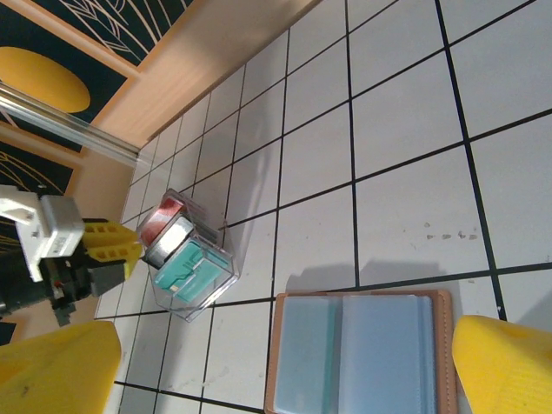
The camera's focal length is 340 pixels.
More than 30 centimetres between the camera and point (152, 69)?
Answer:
Yes.
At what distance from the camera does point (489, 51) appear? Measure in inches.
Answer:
~10.5 inches.
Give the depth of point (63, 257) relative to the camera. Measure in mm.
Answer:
~322 millimetres.
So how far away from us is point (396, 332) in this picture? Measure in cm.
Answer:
~23.7 centimetres.
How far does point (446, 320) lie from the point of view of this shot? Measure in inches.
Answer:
~8.7 inches.
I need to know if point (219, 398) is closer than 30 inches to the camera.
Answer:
Yes.
